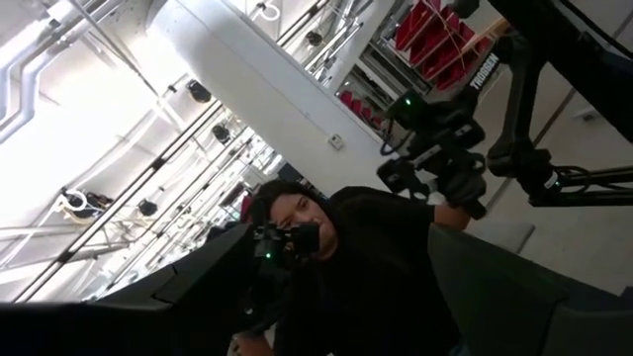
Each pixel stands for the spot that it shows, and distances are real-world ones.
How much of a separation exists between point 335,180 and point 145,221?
3389 mm

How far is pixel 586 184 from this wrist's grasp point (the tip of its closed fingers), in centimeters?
71.3

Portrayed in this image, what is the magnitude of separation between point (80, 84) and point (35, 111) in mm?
580

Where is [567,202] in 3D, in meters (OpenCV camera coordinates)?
(0.502, 0.045, 0.624)

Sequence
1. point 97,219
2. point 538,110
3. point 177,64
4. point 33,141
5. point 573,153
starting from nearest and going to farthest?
point 573,153 → point 33,141 → point 538,110 → point 177,64 → point 97,219

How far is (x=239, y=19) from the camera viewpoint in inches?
103.10

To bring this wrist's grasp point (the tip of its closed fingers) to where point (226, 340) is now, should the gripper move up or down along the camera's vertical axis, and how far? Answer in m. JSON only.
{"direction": "down", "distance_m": 0.023}

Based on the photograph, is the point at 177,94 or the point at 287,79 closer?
the point at 287,79

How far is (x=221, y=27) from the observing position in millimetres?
2535

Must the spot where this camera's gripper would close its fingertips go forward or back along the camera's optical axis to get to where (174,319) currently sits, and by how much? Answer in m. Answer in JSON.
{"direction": "back", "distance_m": 0.051}

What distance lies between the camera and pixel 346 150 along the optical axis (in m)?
2.577

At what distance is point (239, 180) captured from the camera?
4.918 metres

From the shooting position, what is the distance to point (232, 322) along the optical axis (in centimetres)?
8.8

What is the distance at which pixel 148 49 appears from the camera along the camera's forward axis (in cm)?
286.2

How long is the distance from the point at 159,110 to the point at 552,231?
3.750 metres

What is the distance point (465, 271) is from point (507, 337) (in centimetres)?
1.8

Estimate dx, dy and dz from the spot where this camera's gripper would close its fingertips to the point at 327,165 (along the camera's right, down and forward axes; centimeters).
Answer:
(11.1, -13.1, 254.4)

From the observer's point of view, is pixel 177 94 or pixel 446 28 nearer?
pixel 177 94

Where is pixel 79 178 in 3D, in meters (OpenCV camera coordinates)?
(-2.495, -0.008, 3.385)

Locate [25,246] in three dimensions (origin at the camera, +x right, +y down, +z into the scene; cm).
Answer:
(-309.6, 72.6, 340.3)

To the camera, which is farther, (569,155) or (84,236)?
(84,236)

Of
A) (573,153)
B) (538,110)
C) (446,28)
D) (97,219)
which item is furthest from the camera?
(446,28)

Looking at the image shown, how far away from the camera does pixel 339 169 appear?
263.5cm

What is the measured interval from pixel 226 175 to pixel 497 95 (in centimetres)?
380.9

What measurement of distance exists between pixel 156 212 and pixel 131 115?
189.1 centimetres

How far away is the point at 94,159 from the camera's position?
337.8cm

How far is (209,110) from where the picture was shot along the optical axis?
4090mm
